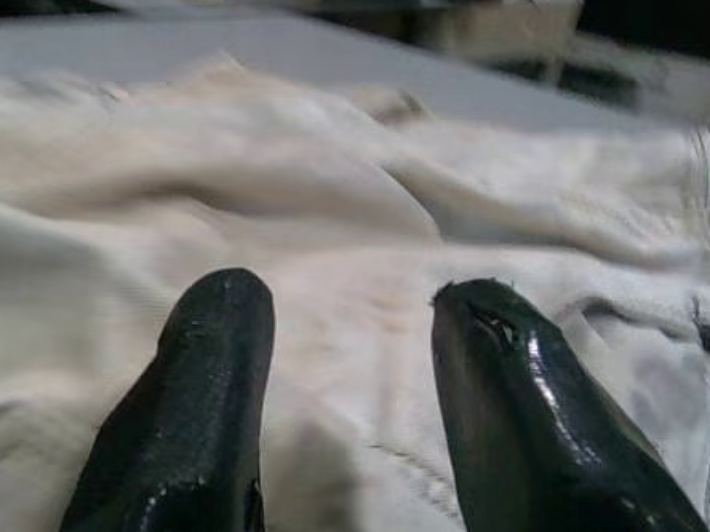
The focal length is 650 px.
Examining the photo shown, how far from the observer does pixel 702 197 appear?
35.3cm

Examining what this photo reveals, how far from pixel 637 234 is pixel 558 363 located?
27.6 centimetres

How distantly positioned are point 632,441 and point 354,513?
0.063 m

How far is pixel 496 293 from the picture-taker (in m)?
0.087

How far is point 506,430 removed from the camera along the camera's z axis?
0.070 meters

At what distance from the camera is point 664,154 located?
15.21 inches

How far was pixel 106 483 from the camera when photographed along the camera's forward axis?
58mm

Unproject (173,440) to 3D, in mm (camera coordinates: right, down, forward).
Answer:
(-17, 17, 61)

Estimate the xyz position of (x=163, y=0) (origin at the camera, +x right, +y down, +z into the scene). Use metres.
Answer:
(-0.265, -0.368, 0.879)

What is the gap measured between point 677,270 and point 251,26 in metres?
0.667

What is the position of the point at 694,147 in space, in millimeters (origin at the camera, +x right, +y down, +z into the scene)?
(189, -66, 379)

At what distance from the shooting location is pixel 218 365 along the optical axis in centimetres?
7.0

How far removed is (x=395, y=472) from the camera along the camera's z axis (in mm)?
125

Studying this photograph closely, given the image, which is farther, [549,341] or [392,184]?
[392,184]

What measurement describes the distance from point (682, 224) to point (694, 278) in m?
0.051

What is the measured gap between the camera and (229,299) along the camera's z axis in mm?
83

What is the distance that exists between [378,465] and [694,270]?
9.29 inches

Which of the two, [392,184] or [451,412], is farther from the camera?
[392,184]

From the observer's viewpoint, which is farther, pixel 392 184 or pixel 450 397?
pixel 392 184

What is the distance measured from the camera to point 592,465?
6.3 centimetres

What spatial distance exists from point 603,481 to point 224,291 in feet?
0.160
